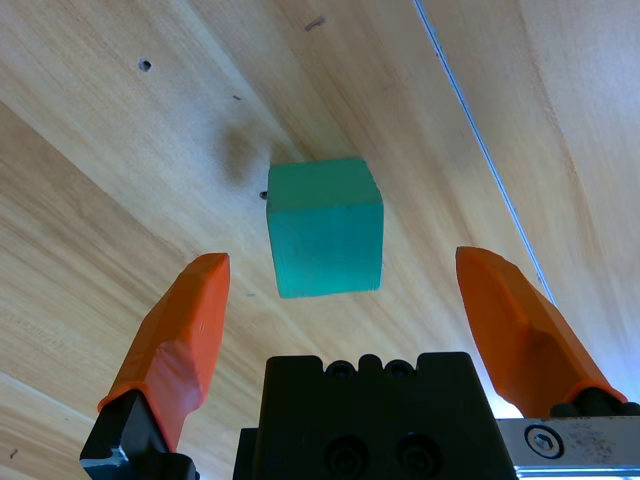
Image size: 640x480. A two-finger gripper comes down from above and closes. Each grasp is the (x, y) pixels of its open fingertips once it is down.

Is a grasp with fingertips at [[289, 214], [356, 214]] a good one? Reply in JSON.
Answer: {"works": false, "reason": "too_narrow"}

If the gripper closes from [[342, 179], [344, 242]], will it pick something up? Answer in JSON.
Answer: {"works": false, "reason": "too_narrow"}

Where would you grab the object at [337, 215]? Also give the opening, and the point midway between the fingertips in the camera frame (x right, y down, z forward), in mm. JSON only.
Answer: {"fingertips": [[249, 220], [395, 208]], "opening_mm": 62, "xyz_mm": [2, -12, 168]}

